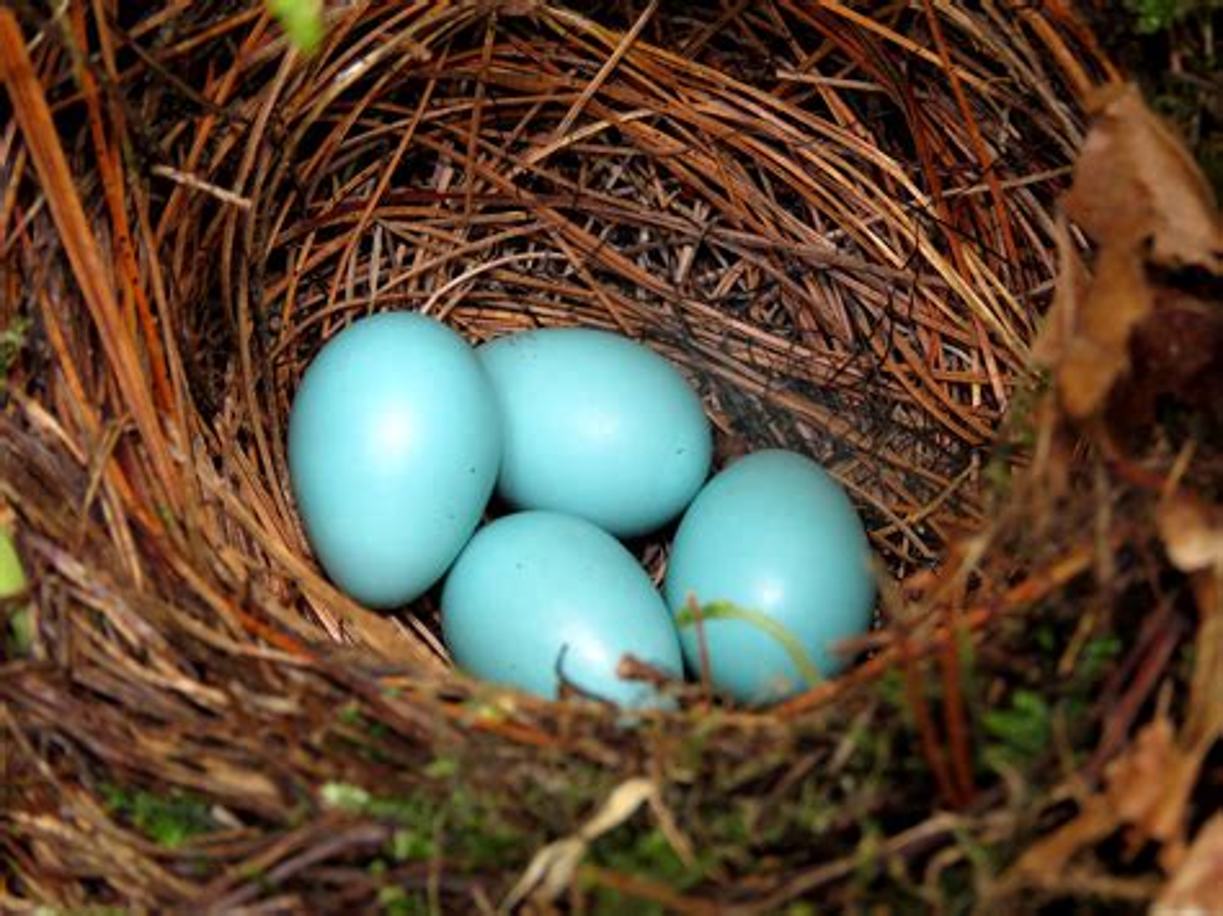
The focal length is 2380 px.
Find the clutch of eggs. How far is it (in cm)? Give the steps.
Pixel: (568, 519)
Edge pixels: (295, 411), (868, 623)
Apparent size = √((868 − 295)² + (623 − 411)²) = 611 px
Actual size ≈ 6.0 cm
Distance from the camera = focal length × actual size / apparent size = 2380 × 6.0 / 611 = 23.4 cm
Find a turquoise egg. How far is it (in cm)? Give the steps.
Pixel: (393, 455)
Edge pixels: (380, 607), (406, 313)
Apparent size = √((406 − 380)² + (607 − 313)²) = 295 px
Actual size ≈ 2.9 cm
Distance from the camera = focal length × actual size / apparent size = 2380 × 2.9 / 295 = 23.4 cm
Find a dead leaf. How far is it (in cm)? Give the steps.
Pixel: (1103, 331)
Edge pixels: (1074, 416), (1131, 251)
Apparent size = √((1131 − 1074)² + (416 − 251)²) = 175 px
Actual size ≈ 1.4 cm
Distance from the camera = focal length × actual size / apparent size = 2380 × 1.4 / 175 = 19.0 cm
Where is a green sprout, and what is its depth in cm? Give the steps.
Pixel: (759, 625)
Edge pixels: (687, 607), (819, 669)
Apparent size = √((819 − 687)² + (669 − 607)²) = 146 px
Actual size ≈ 1.3 cm
Distance from the camera = focal length × actual size / apparent size = 2380 × 1.3 / 146 = 21.2 cm
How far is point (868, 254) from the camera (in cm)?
25.8
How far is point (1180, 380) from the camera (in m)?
0.200
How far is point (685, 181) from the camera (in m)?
0.260
